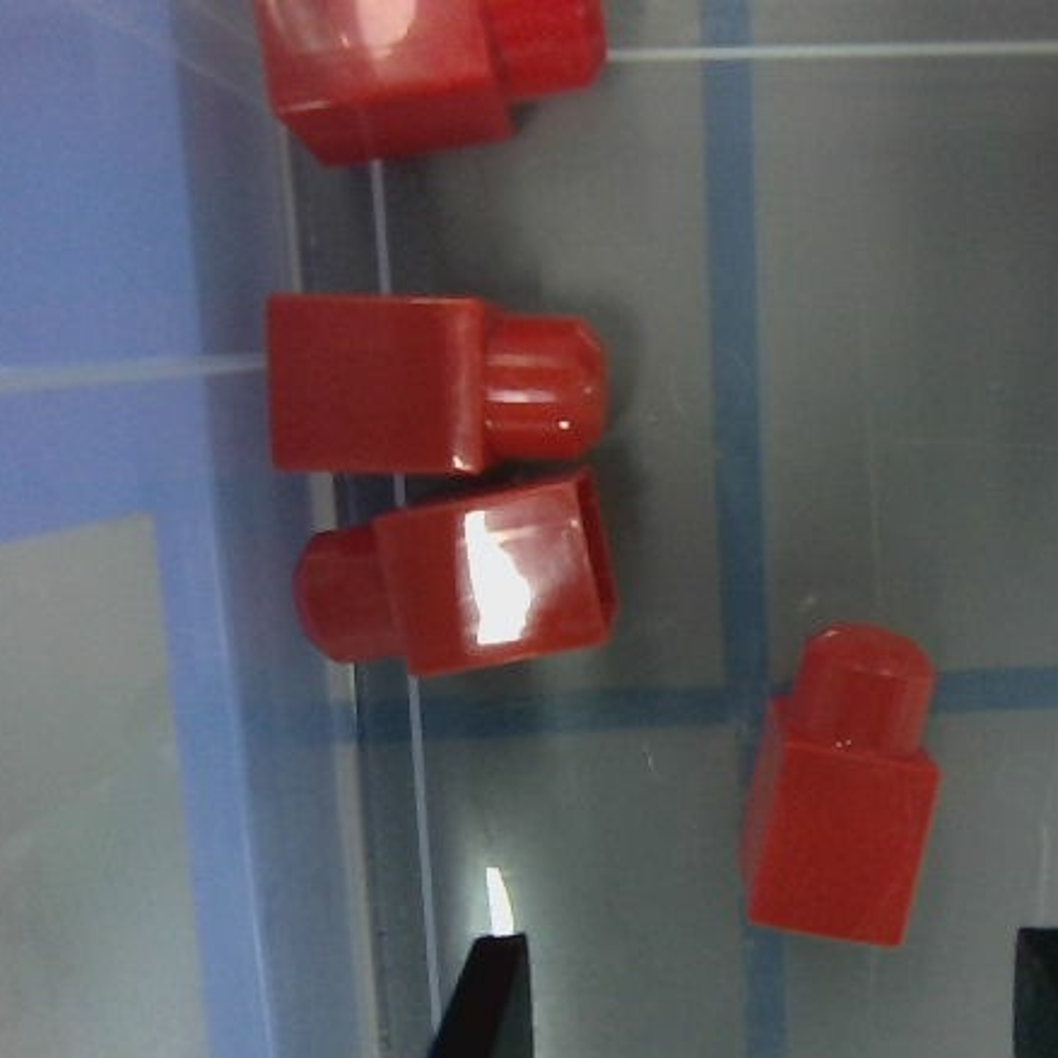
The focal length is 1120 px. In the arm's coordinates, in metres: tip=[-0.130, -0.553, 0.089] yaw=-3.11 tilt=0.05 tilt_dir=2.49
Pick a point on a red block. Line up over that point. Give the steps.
Red block: at (842, 784)
Going straight down, the gripper lands at: (737, 830)
Gap right in the picture: about 0.018 m
Gap up in the picture: about 0.012 m
Picture right, in the arm's axes = (cos(yaw), sin(yaw)) = (cos(-3.11), sin(-3.11)) = (-1.000, -0.032)
Picture up, in the arm's axes = (-sin(yaw), cos(yaw)) = (0.032, -1.000)
Move = gap right * picture right + gap up * picture up = 0.018 * (-1.000, -0.032) + 0.012 * (0.032, -1.000) = (-0.018, -0.013) m
Goal = tip + move = (-0.130, -0.553) + (-0.018, -0.013) = (-0.148, -0.566) m
Length of the move = sqrt((-0.018)^2 + (-0.013)^2) = 0.022 m
Lined up before moving (within 0.02 m)? 0.022 >= 0.02, so no
